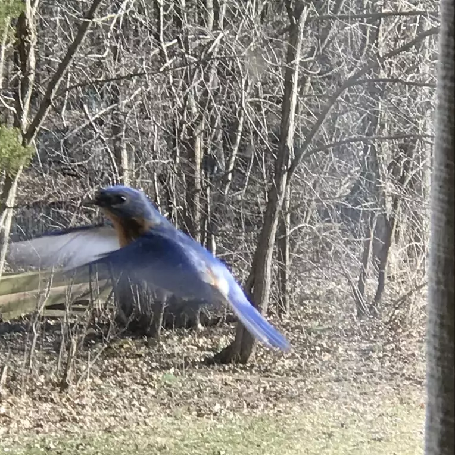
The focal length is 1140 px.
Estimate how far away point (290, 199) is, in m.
0.79
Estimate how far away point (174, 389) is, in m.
0.79
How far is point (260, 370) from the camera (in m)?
0.79
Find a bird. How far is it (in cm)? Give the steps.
Pixel: (146, 255)
Edges: (10, 243), (289, 343)
Span in the image = sqrt((289 - 10)^2 + (343 - 243)^2) = 296 px
Real span: about 20.0 cm
Depth = focal length * real span / span in the image = 1140 * 20.0 / 296 = 77.0 cm
